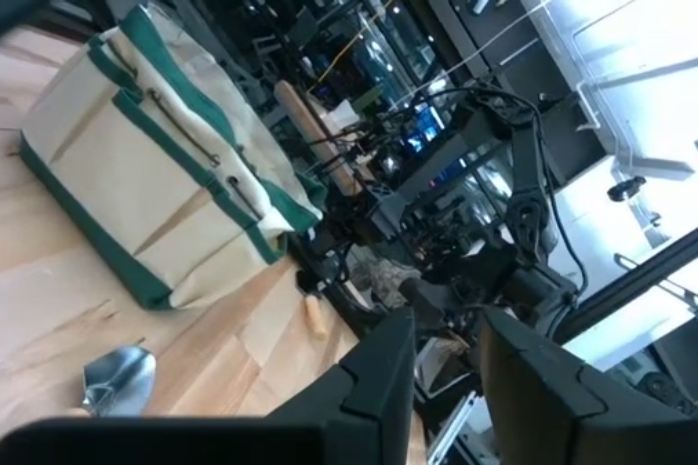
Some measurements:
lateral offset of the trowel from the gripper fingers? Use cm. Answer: left by 19.3
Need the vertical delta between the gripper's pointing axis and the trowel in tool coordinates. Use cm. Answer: down by 11.3
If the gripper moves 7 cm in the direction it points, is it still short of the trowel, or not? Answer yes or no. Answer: Yes
